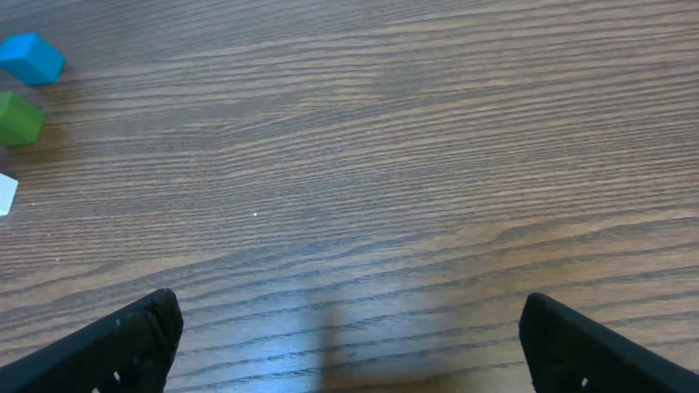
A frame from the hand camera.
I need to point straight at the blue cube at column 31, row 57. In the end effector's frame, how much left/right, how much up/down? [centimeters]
24.8 cm left / 4.1 cm up
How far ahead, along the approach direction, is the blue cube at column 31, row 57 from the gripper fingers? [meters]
approximately 0.216 m
